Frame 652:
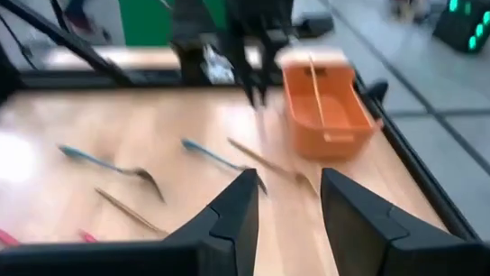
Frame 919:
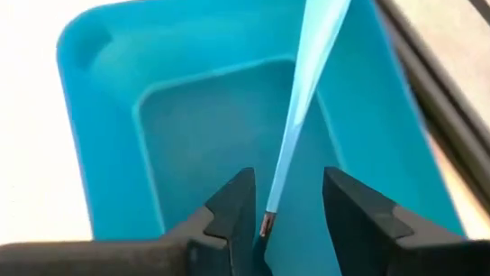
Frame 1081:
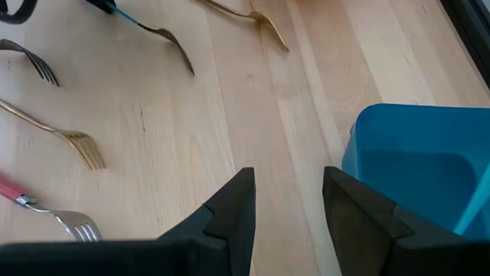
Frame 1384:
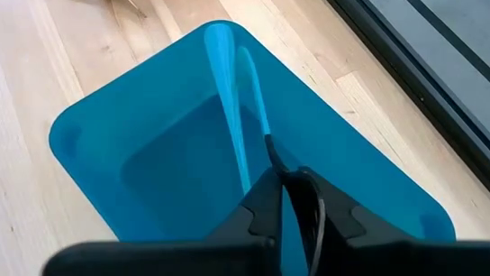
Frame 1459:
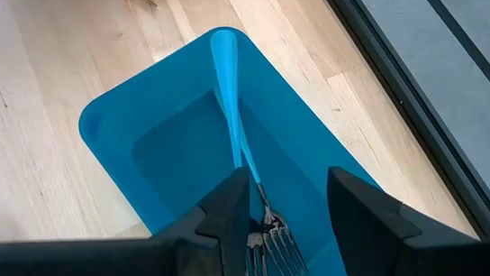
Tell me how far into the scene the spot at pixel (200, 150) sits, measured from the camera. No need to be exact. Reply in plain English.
Measured from the camera, the spot at pixel (200, 150) is 0.25 m away.
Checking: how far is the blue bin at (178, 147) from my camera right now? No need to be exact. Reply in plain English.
From where the picture was taken, the blue bin at (178, 147) is about 0.25 m away.
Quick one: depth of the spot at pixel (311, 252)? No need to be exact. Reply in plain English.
The spot at pixel (311, 252) is at a depth of 0.23 m.
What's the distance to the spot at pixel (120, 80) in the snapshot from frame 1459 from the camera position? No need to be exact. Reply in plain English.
The z-distance from the camera to the spot at pixel (120, 80) in the snapshot from frame 1459 is 0.26 m.
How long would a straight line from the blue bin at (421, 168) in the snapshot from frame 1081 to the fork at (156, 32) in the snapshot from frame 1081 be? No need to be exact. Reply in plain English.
The straight-line distance between the blue bin at (421, 168) in the snapshot from frame 1081 and the fork at (156, 32) in the snapshot from frame 1081 is 0.28 m.
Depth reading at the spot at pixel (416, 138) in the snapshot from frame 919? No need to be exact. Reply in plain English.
From where the picture was taken, the spot at pixel (416, 138) in the snapshot from frame 919 is about 0.12 m away.
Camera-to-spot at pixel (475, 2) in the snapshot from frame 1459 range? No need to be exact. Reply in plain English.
The spot at pixel (475, 2) in the snapshot from frame 1459 sits 1.28 m from the camera.
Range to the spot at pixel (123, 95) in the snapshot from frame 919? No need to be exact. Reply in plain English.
The spot at pixel (123, 95) in the snapshot from frame 919 appears at a camera distance of 0.16 m.
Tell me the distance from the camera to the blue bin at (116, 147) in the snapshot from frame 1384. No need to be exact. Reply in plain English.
The z-distance from the camera to the blue bin at (116, 147) in the snapshot from frame 1384 is 0.20 m.
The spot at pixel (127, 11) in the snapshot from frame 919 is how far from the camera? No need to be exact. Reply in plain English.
Measured from the camera, the spot at pixel (127, 11) in the snapshot from frame 919 is 0.12 m away.
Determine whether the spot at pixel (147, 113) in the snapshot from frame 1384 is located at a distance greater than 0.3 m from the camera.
no
